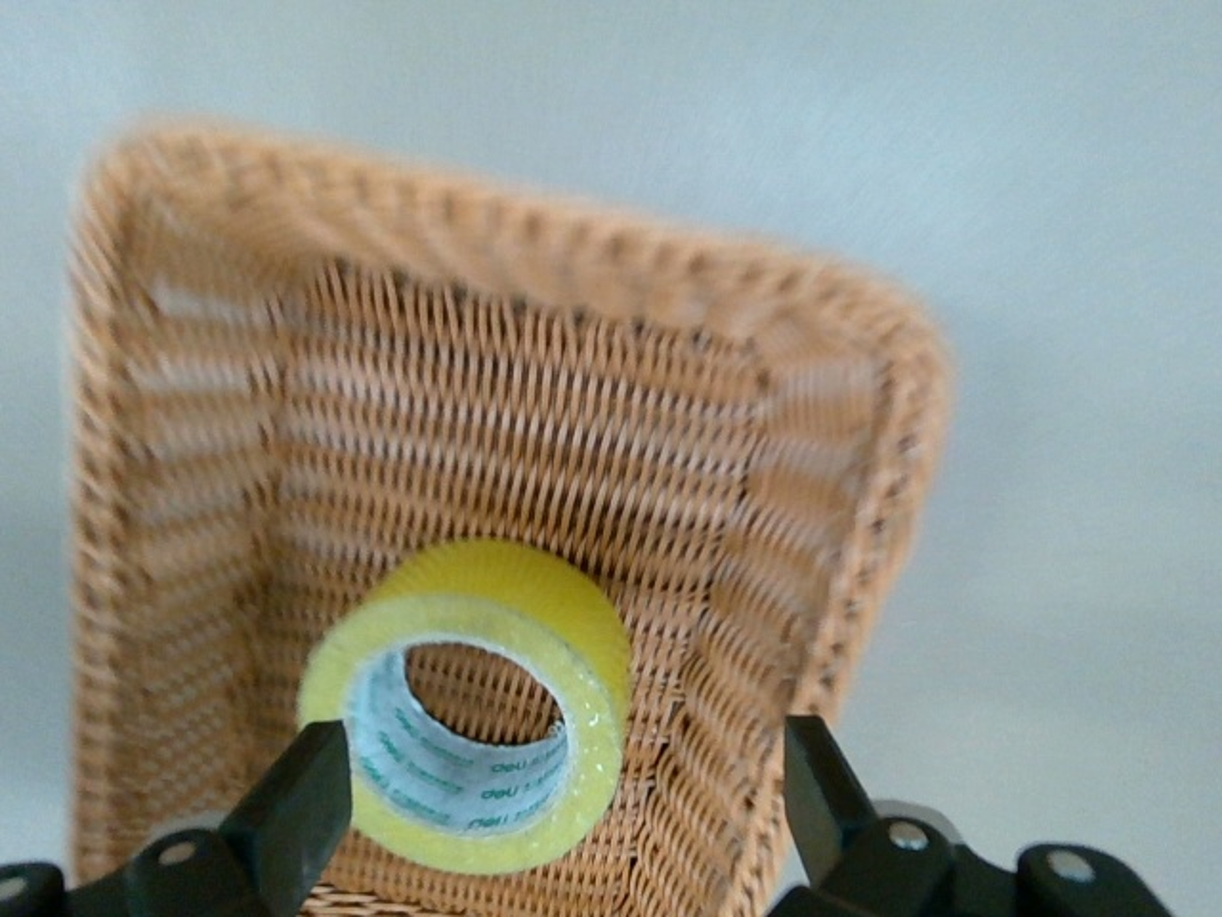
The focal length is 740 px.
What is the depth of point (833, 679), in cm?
20.8
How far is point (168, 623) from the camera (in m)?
0.263
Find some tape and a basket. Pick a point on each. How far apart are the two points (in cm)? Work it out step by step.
Tape: at (468, 709), depth ≈ 29.9 cm
Basket: at (573, 383), depth ≈ 25.8 cm
Gap across the image ≈ 13.6 cm
Depth gap = 29.9 − 25.8 = 4.1 cm
Total distance = √(gap across the image² + depth gap²) = √(13.6² + 4.1²) = 14.2 cm
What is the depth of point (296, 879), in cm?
12.4
